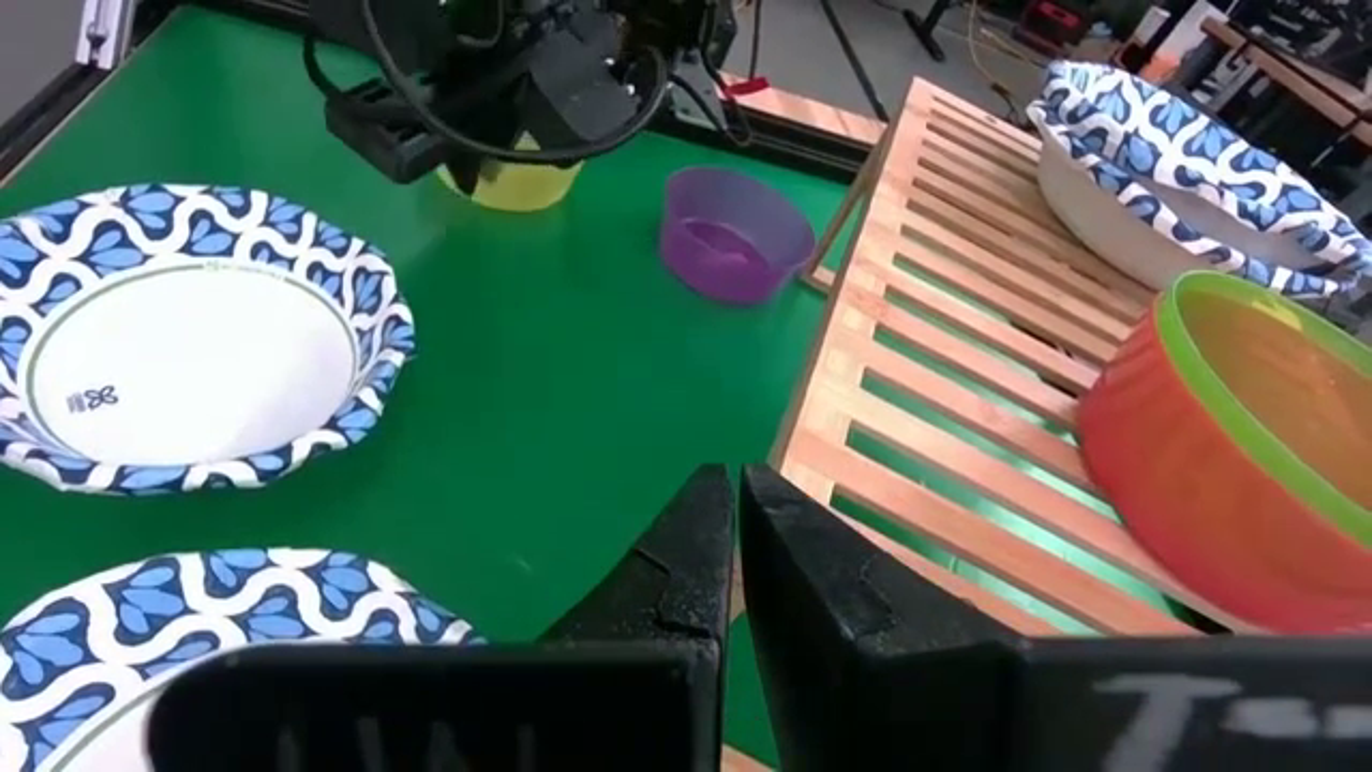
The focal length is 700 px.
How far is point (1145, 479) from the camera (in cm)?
20.6
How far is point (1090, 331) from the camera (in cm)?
30.5
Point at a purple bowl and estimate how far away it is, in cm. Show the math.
Position in the image: (736, 232)
Endpoints: (668, 206), (794, 269)
Span in pixels = √((794 − 668)² + (269 − 206)²) = 141 px
Real span ≈ 10.7 cm
Distance = focal length × real span ÷ span in pixels = 700 × 10.7 ÷ 141 = 53.1 cm
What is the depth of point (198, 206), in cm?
34.8
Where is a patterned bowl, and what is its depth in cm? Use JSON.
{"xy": [206, 324], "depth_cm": 34.4}
